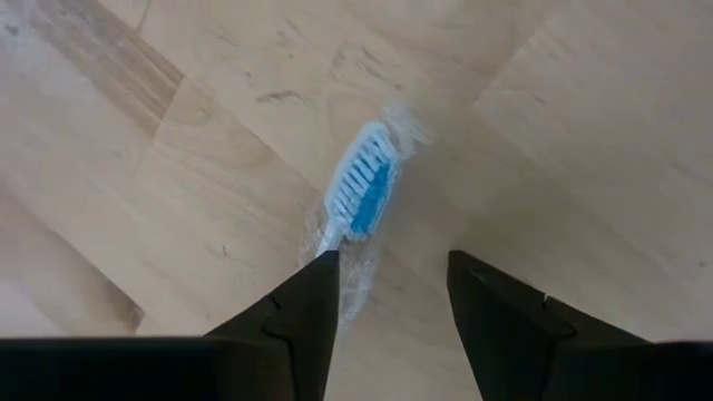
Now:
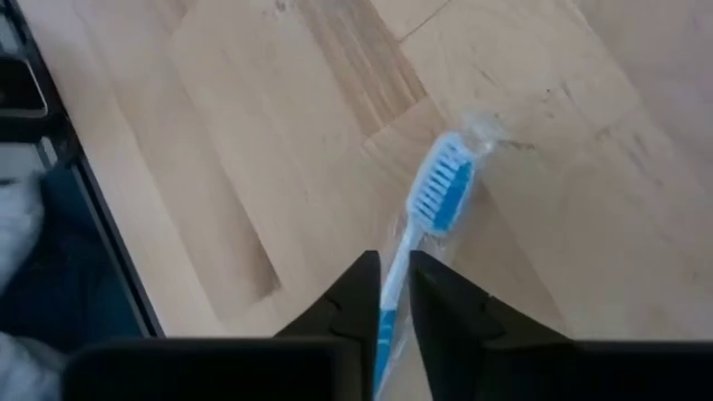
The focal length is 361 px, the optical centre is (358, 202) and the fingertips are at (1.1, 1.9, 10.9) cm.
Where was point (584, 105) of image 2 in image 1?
[312, 35]
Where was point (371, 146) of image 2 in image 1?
[160, 145]
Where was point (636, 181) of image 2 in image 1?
[382, 92]
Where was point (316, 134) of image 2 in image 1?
[108, 151]
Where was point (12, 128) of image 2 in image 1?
out of view
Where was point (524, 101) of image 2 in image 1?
[264, 51]
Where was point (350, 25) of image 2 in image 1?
[87, 28]
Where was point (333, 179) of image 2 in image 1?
[143, 191]
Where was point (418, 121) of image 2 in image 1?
[188, 105]
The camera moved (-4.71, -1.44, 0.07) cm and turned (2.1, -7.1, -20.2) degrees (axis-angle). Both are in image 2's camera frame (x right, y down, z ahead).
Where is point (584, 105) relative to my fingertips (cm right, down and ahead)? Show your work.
In image 1: (312, 35)
Lens distortion: small
With the camera's turn undone = (312, 35) rotated by (-2.1, 7.1, 20.2) degrees = (414, 53)
Parallax in x = 414 − 584 = -170 px
Pixels from centre = 414 − 358 = 56 px
Depth = (focal length × move right − pixels from centre × move ahead) / parallax = (361 × (-4.71) − 56 × 0.07) / (-170) = (-1700.31 − 3.92) / (-170) = -1704.23 / (-170) = 10.0 cm
Right of the camera = (x − centre x) × depth / focal length = (584 − 358) × 10.0 / 361 = 6.3 cm
Down from the camera = (y − centre y) × depth / focal length = (105 − 202) × 10.0 / 361 = -2.7 cm
Offset = (right, down, depth) − fingertips = (6.3, -2.7, 10.0) − (1.1, 1.9, 10.9) = (5.2, -4.6, -0.9) cm
Between the fingers? no
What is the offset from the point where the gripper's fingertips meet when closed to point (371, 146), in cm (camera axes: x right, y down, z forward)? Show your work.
In image 1: (160, 145)
Lens distortion: small
With the camera's turn undone = (160, 145) rotated by (-2.1, 7.1, 20.2) degrees = (242, 108)
Parallax in x = 242 − 371 = -129 px
Pixels from centre = 242 − 358 = -116 px
Depth = (focal length × move right − pixels from centre × move ahead) / parallax = (361 × (-4.71) − (-116) × 0.07) / (-129) = (-1700.31 − (-8.12)) / (-129) = -1692.19 / (-129) = 13.1 cm
Right of the camera = (x − centre x) × depth / focal length = (371 − 358) × 13.1 / 361 = 0.5 cm
Down from the camera = (y − centre y) × depth / focal length = (146 − 202) × 13.1 / 361 = -2.0 cm
Offset = (right, down, depth) − fingertips = (0.5, -2.0, 13.1) − (1.1, 1.9, 10.9) = (-0.6, -3.9, 2.2) cm
Between the fingers? no
